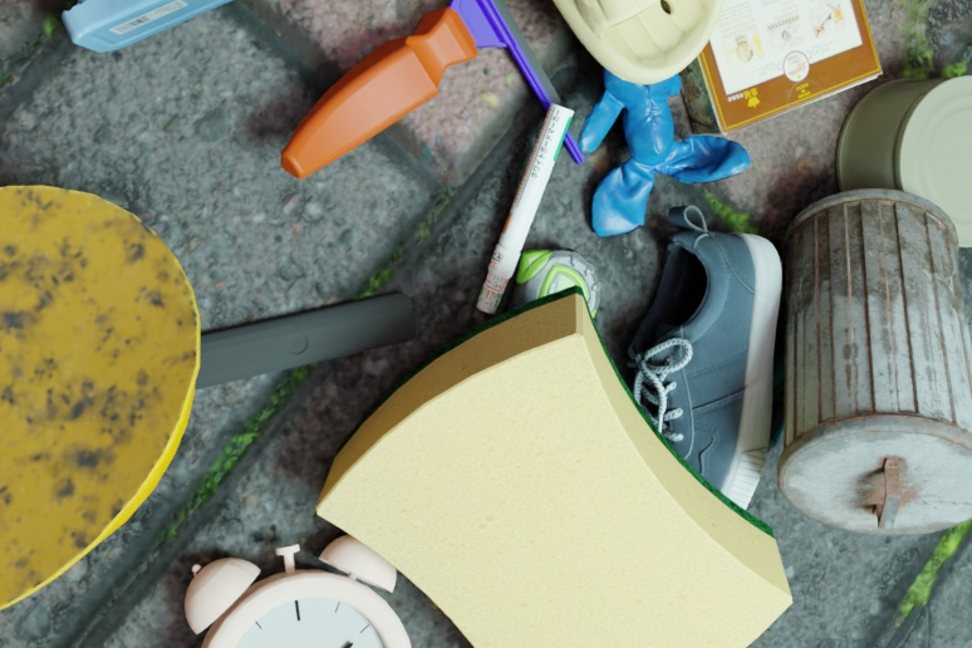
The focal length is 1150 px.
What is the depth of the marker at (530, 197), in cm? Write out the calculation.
Opposite edges: (562, 105), (483, 315)
Real size across the line of sight: about 14.9 cm
Apparent size = sqrt((562 - 483)^2 + (315 - 105)^2) = 224 px
Depth = focal length * real size / apparent size = 1150 * 14.9 / 224 = 76.5 cm
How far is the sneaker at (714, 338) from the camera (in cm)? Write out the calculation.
Opposite edges: (756, 234), (737, 506)
Real size across the line of sight: about 18.7 cm
Apparent size = sqrt((756 - 737)^2 + (506 - 234)^2) = 273 px
Depth = focal length * real size / apparent size = 1150 * 18.7 / 273 = 78.8 cm
